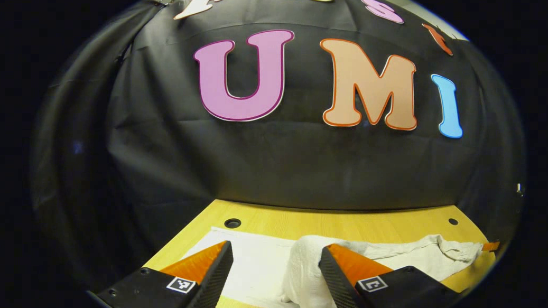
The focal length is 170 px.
Estimate the camera's range to the spot at [195, 254]. [centimeters] Roughly is fine. -> Close to 10 cm.
how far away is the spot at [243, 78] from the camera in this shot
[centimeters] Roughly is fine. -> Depth: 44 cm.
What distance is there between the spot at [180, 74] and the spot at [243, 78]? [centimeters] Roughly is fine. -> ~24 cm
